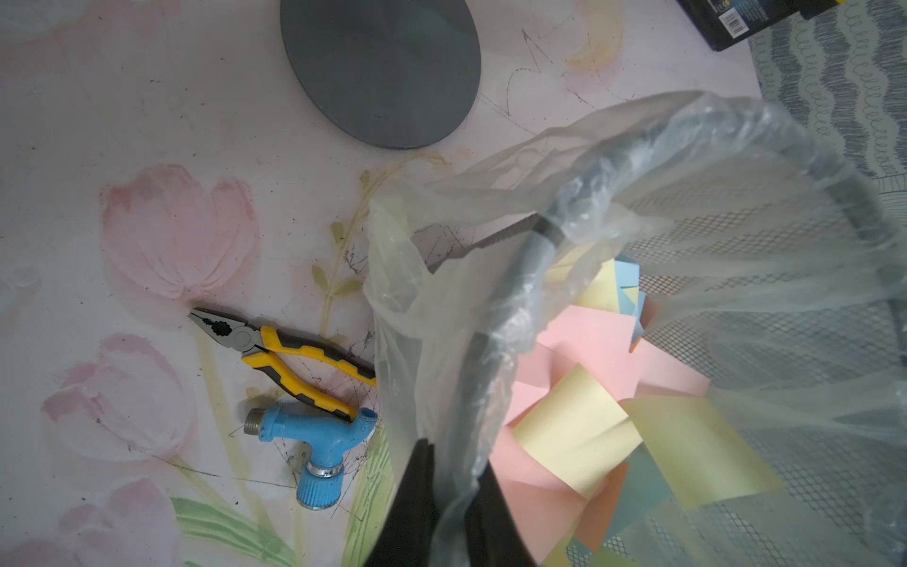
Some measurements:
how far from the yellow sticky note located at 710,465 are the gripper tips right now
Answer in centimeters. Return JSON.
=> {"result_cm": 18.2}
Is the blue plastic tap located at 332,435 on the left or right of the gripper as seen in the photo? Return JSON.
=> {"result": "left"}
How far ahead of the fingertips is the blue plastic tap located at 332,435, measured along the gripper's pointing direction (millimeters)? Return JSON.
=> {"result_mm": 135}
